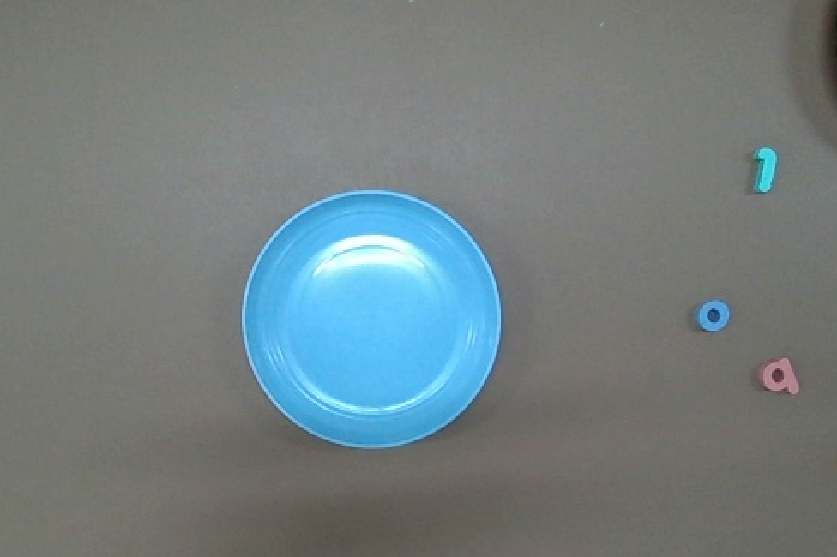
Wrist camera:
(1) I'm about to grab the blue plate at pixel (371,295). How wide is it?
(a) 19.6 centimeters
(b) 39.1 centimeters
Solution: a
